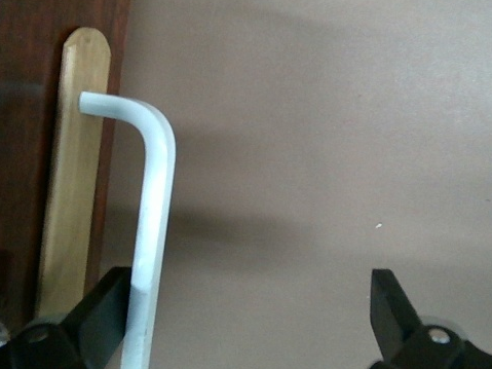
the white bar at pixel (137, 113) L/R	Left.
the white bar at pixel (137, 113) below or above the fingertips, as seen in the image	Above.
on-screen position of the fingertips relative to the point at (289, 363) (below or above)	Above.
